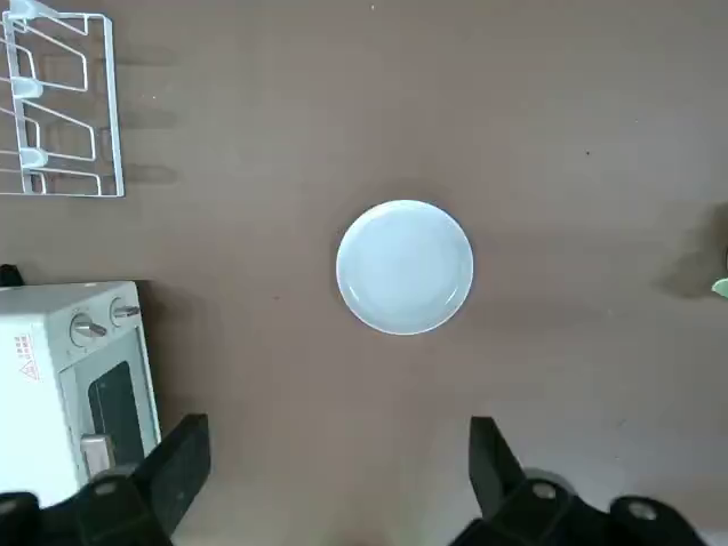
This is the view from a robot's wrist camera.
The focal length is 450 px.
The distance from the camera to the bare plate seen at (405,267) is 0.608 m.
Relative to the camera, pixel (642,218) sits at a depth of 0.595 m.
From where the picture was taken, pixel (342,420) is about 0.662 m away.
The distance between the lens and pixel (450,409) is 0.653 m.
